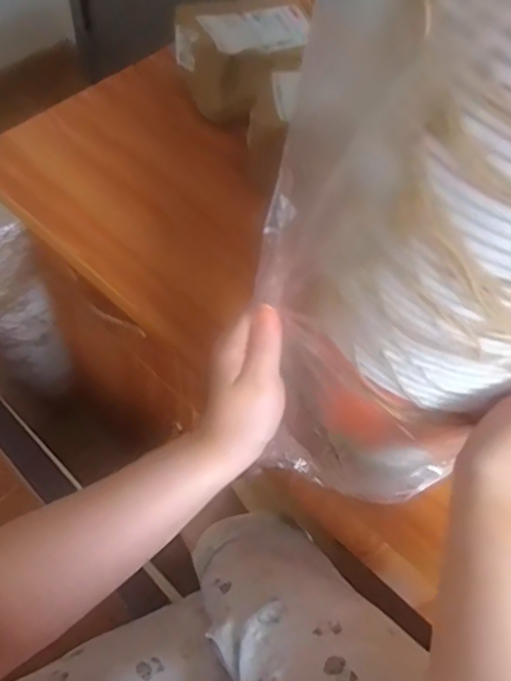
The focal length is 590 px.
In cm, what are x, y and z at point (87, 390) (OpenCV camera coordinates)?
(-33.6, 10.0, 117.0)

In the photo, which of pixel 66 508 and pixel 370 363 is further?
pixel 66 508

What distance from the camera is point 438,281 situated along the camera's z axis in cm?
28.2

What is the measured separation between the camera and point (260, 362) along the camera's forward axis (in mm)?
406

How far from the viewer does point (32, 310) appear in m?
0.965

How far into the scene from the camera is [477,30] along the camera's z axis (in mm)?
205

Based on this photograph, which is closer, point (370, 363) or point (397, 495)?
point (370, 363)

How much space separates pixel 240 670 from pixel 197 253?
0.404 metres

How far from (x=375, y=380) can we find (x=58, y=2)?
75.50 inches

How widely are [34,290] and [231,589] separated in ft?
1.904

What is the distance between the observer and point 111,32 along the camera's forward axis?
1910mm

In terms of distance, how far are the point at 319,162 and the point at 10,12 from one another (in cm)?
185.7

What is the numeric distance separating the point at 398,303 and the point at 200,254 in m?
0.344

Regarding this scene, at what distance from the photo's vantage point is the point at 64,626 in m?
0.426

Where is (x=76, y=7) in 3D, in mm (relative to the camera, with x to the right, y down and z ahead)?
(-548, -1011, 1839)

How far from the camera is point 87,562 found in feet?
1.390

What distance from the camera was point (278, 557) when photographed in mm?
586

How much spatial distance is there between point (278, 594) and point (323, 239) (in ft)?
1.164

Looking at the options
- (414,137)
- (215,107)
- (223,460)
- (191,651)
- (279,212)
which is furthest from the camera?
(215,107)

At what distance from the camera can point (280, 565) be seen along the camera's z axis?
1.884 ft

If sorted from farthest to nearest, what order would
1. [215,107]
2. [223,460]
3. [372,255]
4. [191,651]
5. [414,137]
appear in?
[215,107] > [191,651] > [223,460] > [372,255] > [414,137]

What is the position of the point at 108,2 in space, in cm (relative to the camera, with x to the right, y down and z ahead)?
(-45.4, -103.9, 186.5)

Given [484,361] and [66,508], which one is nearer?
[484,361]
